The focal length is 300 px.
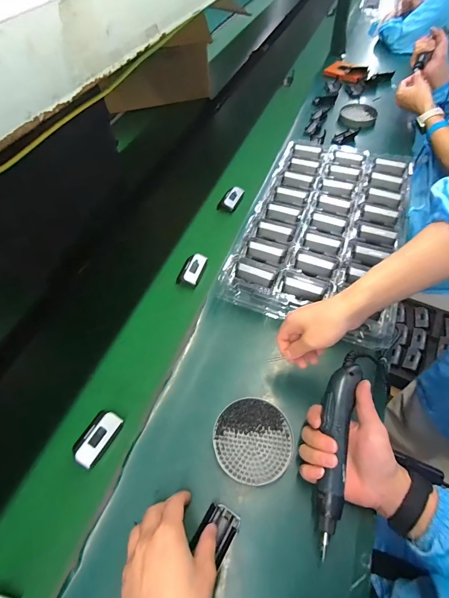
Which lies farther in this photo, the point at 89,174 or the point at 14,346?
the point at 89,174

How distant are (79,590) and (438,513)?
0.431m

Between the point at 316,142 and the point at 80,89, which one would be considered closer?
the point at 80,89

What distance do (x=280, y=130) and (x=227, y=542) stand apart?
1022mm

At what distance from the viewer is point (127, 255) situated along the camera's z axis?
83.9 centimetres

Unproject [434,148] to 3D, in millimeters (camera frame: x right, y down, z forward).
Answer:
(558, -401, 810)

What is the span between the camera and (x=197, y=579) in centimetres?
30.2

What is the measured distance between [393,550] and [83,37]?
0.736 meters

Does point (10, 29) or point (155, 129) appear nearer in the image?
point (10, 29)

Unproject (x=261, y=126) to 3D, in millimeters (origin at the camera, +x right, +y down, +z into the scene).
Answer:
(123, -582, 1012)

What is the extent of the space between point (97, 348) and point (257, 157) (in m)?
0.696

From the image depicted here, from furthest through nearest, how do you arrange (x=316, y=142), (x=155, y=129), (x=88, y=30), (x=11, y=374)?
(x=155, y=129) → (x=316, y=142) → (x=11, y=374) → (x=88, y=30)

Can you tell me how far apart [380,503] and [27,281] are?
708mm

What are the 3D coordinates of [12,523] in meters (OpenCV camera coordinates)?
(-0.301, 0.318, 0.430)

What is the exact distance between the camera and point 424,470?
1.321 ft

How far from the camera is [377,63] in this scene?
132.4 cm

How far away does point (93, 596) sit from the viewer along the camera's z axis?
0.366m

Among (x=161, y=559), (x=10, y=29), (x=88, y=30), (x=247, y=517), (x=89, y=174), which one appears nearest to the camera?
(x=10, y=29)

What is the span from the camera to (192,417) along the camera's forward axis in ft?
1.546

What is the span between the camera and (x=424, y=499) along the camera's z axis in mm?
371

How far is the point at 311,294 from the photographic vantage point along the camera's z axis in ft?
1.684

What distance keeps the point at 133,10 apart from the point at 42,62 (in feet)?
0.360

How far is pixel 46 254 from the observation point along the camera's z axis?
26.29 inches
